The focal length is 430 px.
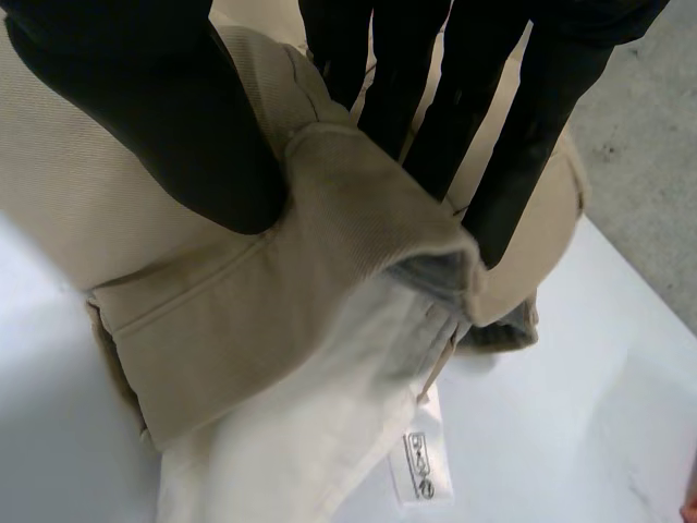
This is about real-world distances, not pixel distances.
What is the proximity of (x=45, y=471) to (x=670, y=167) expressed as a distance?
0.665 meters

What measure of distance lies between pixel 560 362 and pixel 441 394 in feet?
0.450

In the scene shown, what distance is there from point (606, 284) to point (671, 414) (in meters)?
0.150

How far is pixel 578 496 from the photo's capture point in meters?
0.250

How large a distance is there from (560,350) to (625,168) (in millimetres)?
362

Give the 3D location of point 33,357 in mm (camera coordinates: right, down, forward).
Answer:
(-115, 37, 156)

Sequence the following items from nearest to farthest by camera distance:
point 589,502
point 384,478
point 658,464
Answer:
point 384,478
point 589,502
point 658,464

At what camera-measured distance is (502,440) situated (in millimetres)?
242

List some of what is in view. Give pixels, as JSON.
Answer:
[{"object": "waistband", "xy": [361, 186]}]

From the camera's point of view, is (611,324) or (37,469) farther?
(611,324)

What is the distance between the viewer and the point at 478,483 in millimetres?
217

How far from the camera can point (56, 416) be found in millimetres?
150

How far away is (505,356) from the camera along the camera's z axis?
286 mm

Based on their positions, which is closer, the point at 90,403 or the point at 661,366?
the point at 90,403

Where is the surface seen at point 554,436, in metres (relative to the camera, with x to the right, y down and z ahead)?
(0.132, 0.112, 0.267)

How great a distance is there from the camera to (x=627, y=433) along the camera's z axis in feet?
1.027

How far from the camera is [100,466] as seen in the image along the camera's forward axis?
5.86 inches

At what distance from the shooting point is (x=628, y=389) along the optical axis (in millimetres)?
354
